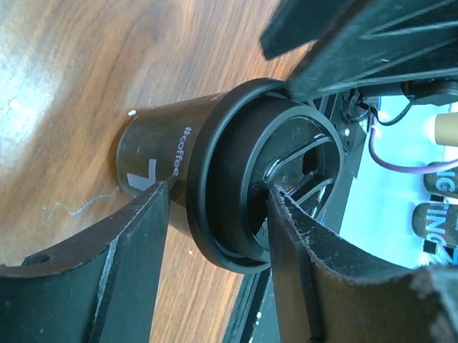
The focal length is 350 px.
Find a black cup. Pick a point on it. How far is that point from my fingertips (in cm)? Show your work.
Where the fingertips would meet: at (216, 191), depth ~ 14.8 cm
Black cup: at (452, 226), depth ~ 57.2 cm
Forward = object depth - fingertip depth = 57.2 - 14.8 = 42.4 cm
Right of the fingertips ~ 37.3 cm
Down from the fingertips ~ 13.0 cm
Distance = sqrt(forward**2 + right**2 + down**2) = sqrt(42.4**2 + 37.3**2 + 13.0**2) = 57.9 cm
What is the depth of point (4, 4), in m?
0.162
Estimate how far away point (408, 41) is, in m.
0.136
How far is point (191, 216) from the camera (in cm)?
13.4
